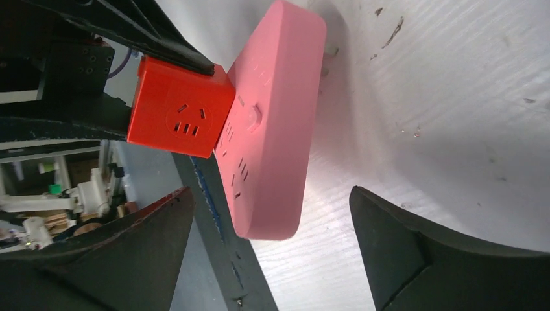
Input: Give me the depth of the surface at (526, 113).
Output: 4.5 in
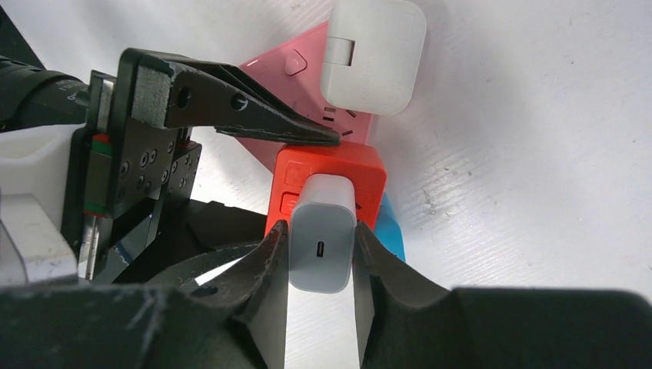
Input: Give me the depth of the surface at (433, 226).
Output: 10.2 in
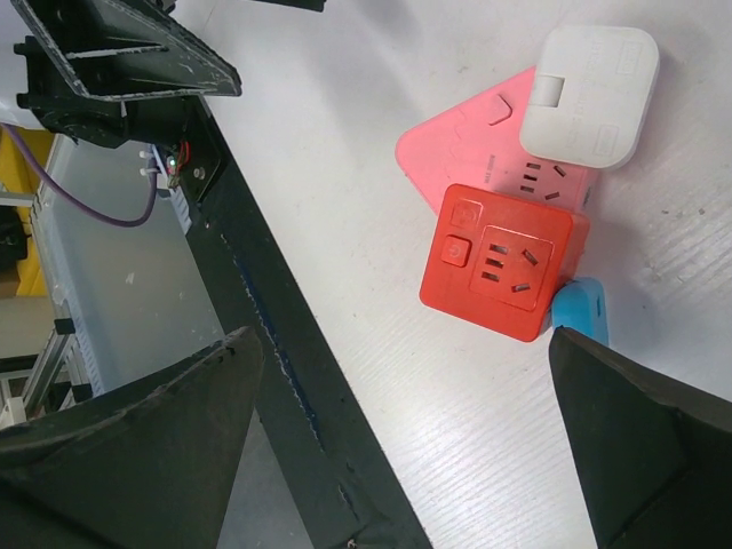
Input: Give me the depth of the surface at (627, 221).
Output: 10.0 in
